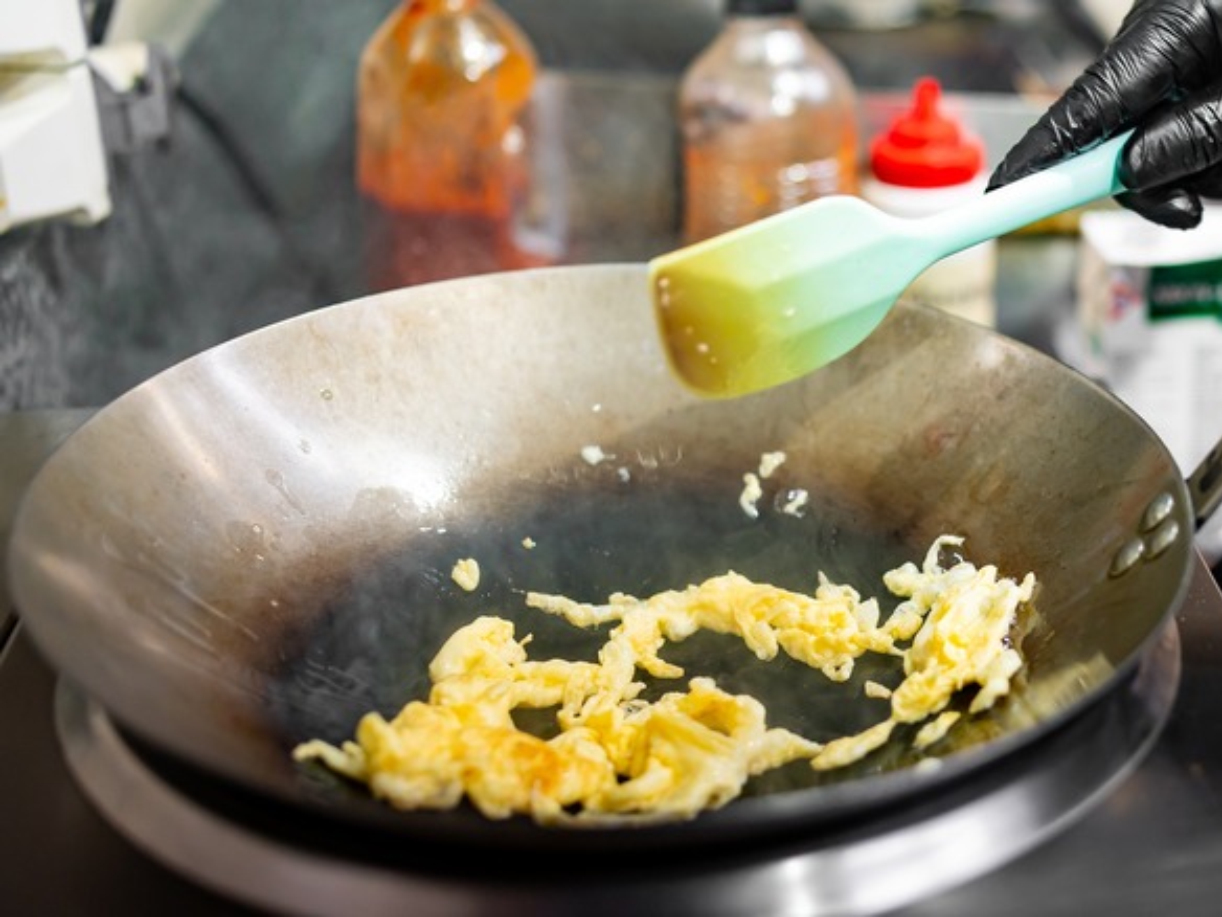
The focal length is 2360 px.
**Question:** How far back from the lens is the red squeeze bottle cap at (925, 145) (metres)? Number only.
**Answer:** 1.048

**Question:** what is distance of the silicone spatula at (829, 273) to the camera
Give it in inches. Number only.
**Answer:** 31.5

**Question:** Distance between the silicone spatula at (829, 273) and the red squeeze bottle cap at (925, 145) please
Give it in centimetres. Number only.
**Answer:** 26.4

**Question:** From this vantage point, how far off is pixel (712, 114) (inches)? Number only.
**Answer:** 43.9

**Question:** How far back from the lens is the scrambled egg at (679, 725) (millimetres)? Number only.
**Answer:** 738

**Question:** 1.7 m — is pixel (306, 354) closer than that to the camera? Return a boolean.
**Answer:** True

